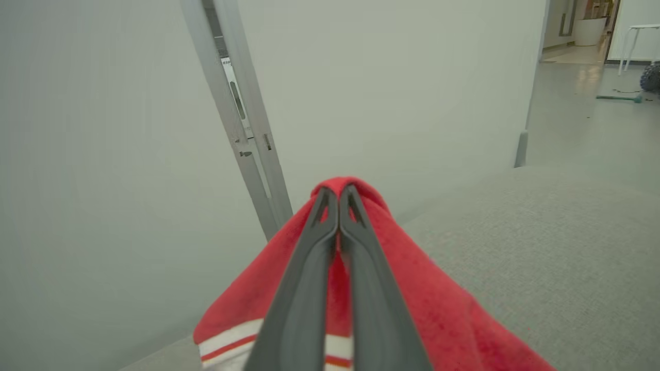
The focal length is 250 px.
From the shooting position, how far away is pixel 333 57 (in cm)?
52.6

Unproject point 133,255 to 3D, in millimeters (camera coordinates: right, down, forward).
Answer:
(-386, 156, 490)

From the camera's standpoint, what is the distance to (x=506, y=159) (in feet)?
3.18

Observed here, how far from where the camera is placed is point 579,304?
0.25 meters

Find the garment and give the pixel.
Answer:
(443, 324)

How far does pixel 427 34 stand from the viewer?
607 millimetres

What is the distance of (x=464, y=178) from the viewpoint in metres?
0.88

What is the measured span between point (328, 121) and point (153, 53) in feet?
1.11

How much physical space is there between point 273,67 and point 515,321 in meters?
0.52

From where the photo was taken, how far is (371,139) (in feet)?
2.10

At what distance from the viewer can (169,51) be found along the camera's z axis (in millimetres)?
408

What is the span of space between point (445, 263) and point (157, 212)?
0.51m

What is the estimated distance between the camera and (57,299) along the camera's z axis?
45.2cm

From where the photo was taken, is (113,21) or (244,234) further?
(244,234)

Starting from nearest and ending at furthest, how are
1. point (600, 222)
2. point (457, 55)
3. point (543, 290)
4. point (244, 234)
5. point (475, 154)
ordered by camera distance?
1. point (543, 290)
2. point (600, 222)
3. point (244, 234)
4. point (457, 55)
5. point (475, 154)

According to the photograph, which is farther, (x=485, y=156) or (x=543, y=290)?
(x=485, y=156)

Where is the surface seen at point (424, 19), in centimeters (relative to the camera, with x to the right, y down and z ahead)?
(22.6, -37.3, 59.1)

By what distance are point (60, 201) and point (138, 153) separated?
0.15 m
